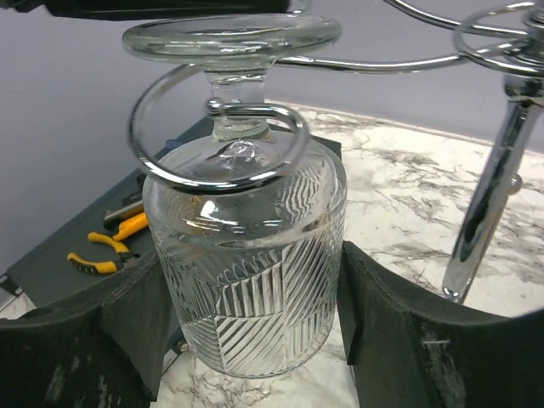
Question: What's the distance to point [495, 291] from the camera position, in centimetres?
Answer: 36.9

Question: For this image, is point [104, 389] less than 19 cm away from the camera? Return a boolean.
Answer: true

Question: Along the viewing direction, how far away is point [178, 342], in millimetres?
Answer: 369

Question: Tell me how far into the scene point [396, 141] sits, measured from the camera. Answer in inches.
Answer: 22.6

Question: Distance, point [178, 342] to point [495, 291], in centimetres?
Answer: 36.0

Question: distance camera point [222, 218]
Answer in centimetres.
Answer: 9.5

